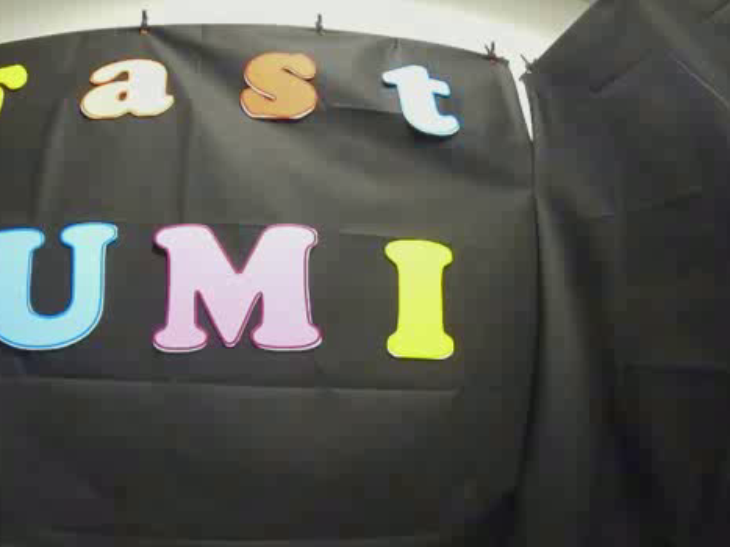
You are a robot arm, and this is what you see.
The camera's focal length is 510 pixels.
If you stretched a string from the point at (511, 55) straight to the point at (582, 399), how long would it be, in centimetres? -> ~178.6 centimetres
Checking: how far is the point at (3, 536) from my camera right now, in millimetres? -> ~758 millimetres
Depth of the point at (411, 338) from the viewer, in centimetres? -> ~121.1 centimetres
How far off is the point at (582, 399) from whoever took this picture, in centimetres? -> ~119.0 centimetres
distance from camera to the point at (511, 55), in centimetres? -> ~212.6 centimetres
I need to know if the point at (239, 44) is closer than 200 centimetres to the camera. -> Yes
